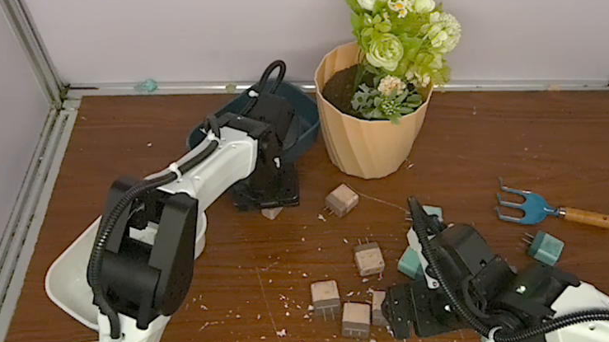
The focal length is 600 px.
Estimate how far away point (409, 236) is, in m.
0.81
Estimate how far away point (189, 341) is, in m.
0.90
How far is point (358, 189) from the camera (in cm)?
107.0
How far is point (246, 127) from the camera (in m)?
0.79
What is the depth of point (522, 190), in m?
1.07
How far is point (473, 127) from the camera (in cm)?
120.2
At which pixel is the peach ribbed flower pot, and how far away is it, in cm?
(364, 147), 99.1 cm
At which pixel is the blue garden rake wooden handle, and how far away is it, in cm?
(536, 208), 104.7 cm
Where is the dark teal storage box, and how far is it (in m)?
(301, 103), 1.138 m
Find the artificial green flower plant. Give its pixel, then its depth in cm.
(406, 39), 91.9 cm
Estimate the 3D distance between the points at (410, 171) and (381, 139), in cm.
16.5
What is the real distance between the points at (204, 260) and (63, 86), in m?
0.55
